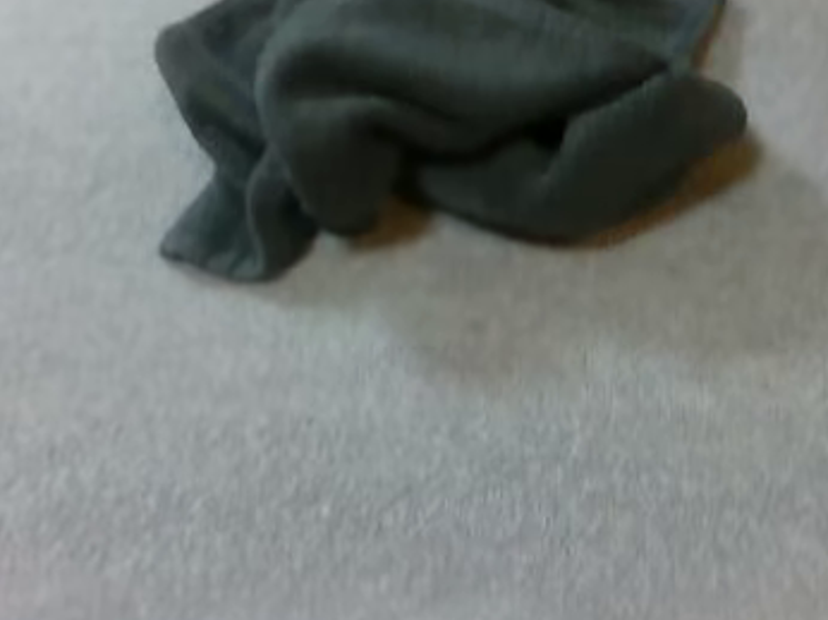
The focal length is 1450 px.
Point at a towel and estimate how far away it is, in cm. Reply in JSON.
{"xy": [472, 58], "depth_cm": 57.4}
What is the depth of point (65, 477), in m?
0.538
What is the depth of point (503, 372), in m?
0.561
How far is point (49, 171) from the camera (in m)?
0.649
